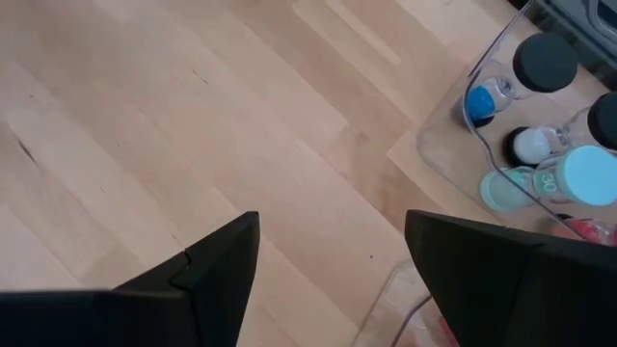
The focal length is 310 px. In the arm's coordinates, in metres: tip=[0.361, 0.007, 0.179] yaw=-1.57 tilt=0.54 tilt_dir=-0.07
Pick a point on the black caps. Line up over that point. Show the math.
Black caps: pixel (546, 61)
Where the gripper would land: (309, 227)
Offset right in the picture ≈ 0.173 m
Offset up in the picture ≈ 0.123 m
Picture right, in the arm's axes = (cos(yaw), sin(yaw)) = (cos(-1.57), sin(-1.57)) = (0.001, -1.000)
Picture up, in the arm's axes = (-sin(yaw), cos(yaw)) = (1.000, 0.001)
Move = offset right × picture right + offset up × picture up = 0.173 × (0.001, -1.000) + 0.123 × (1.000, 0.001) = (0.123, -0.173) m
New position = tip + move = (0.361, 0.007) + (0.123, -0.173) = (0.484, -0.166) m
Length of the move = √(0.123² + (-0.173)²) = 0.212 m
Already lined up (within 0.02 m)? 0.212 ≥ 0.02, so no
